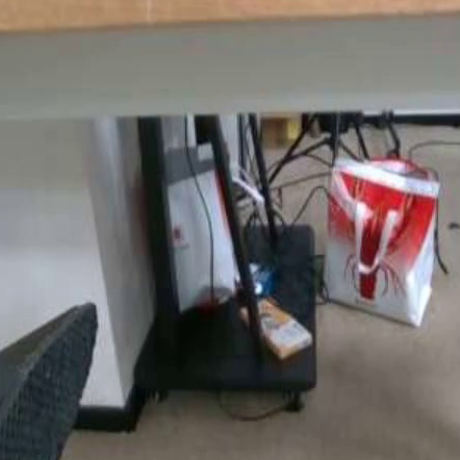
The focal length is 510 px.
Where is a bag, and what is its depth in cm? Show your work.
Position in the image: (383, 199)
Edge pixels: (328, 237), (433, 244)
Size in pixels = √((433 − 328)² + (244 − 237)²) = 105 px
Physical size ≈ 27.9 cm
Depth = focal length × physical size / size in pixels = 510 × 27.9 / 105 = 135.5 cm
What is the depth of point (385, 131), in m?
2.769
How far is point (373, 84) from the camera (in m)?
0.254
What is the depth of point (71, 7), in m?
0.180
